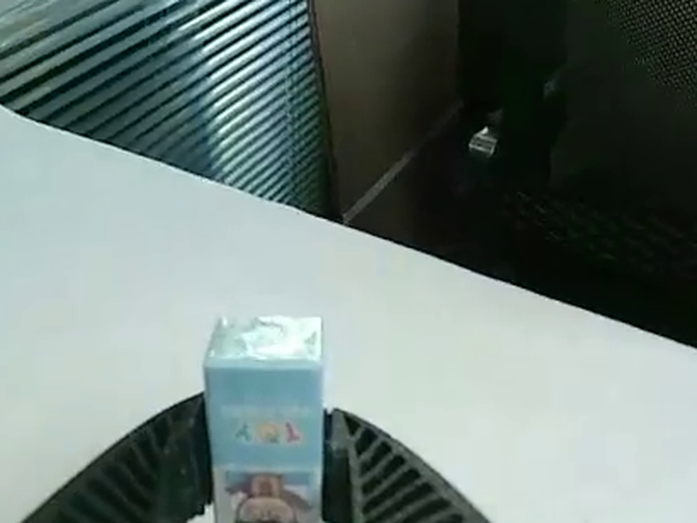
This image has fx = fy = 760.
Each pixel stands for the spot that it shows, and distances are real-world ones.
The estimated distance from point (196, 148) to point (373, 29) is 0.36 m.
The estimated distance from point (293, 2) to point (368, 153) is 0.28 m.
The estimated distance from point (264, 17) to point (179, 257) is 0.65 m.
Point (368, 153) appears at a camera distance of 1.30 m.
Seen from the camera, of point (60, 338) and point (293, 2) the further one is point (293, 2).
